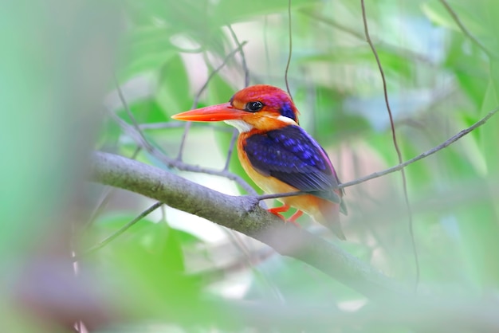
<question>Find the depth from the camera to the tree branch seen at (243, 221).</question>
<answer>approximately 0.375 meters</answer>
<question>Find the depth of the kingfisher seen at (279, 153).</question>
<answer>approximately 0.456 meters</answer>
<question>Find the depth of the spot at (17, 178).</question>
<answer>approximately 0.199 meters</answer>
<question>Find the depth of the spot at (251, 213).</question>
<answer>approximately 0.379 meters</answer>
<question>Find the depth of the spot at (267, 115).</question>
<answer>approximately 0.478 meters</answer>
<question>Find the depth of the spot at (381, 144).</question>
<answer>approximately 0.614 meters</answer>
